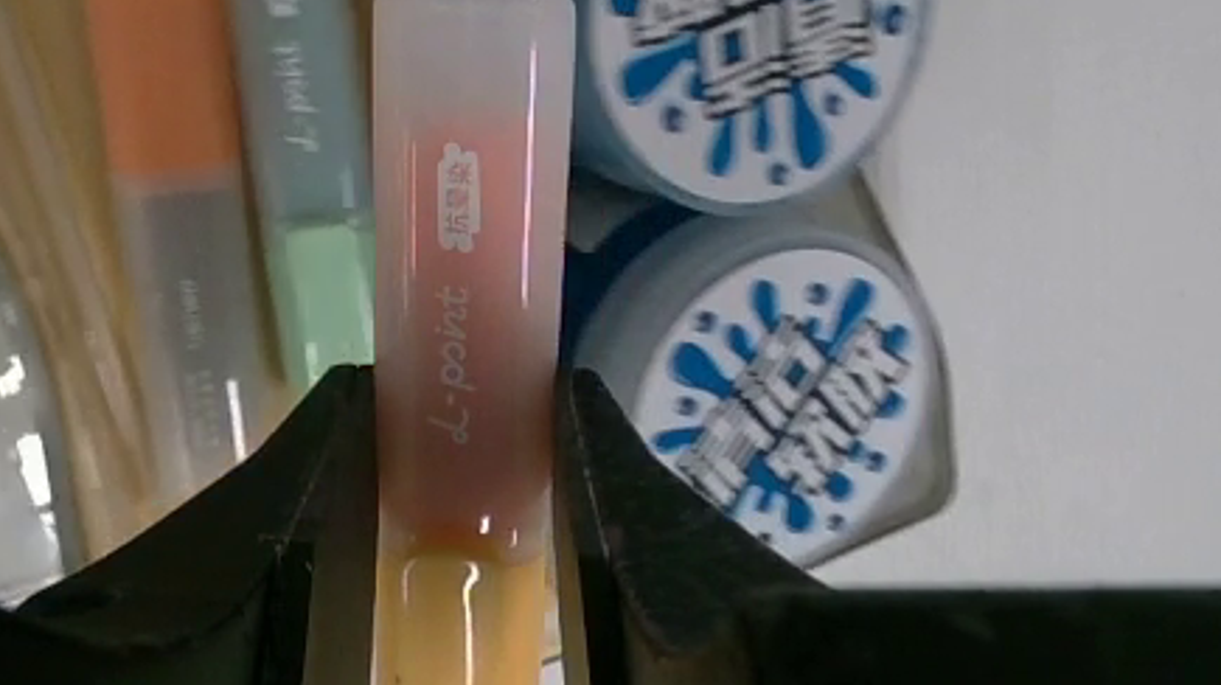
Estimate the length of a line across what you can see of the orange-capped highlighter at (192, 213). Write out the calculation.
Physical size ≈ 2.3 cm
Opposite edges: (122, 224), (244, 206)
Size in pixels = √((244 - 122)² + (224 - 206)²) = 123 px
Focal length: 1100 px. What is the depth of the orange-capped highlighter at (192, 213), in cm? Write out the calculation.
Distance = focal length · physical size / size in pixels = 1100 · 2.3 / 123 = 20.6 cm
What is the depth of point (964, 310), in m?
0.288
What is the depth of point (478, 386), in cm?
13.7
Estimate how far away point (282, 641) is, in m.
0.077
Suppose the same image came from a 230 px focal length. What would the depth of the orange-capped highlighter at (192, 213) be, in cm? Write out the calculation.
Distance = focal length · physical size / size in pixels = 230 · 2.3 / 123 = 4.3 cm
